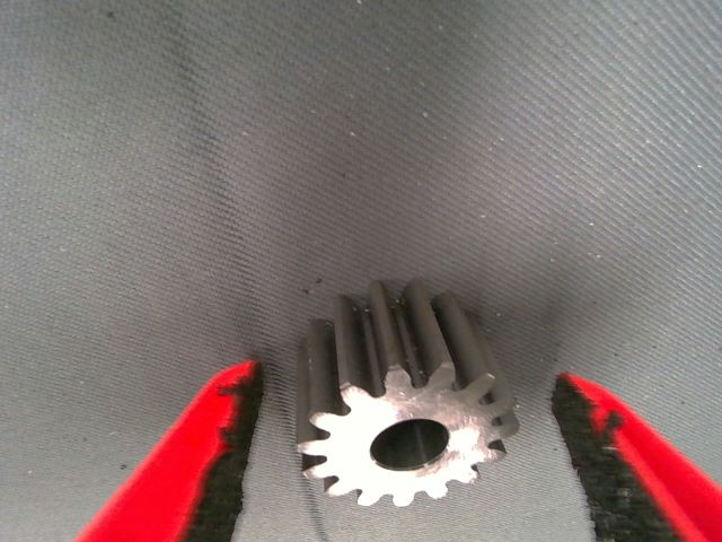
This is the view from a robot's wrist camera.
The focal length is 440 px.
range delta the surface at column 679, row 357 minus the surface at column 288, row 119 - 4.5 cm
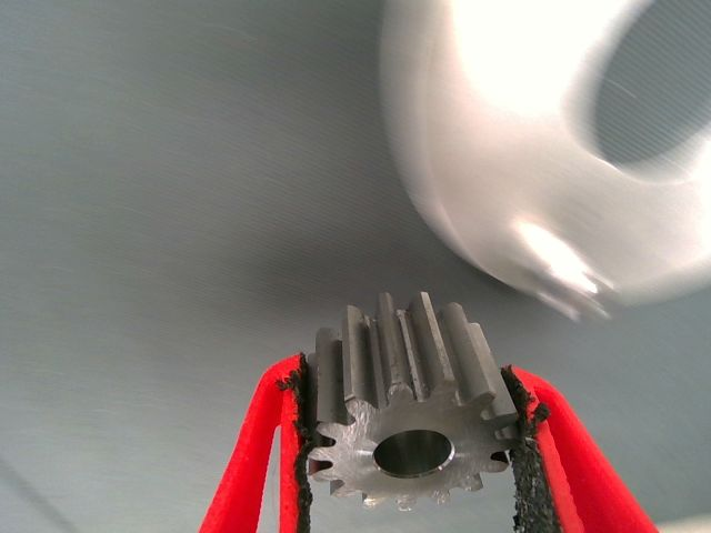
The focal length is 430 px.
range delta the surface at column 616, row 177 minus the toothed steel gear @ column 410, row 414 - 3.9 cm
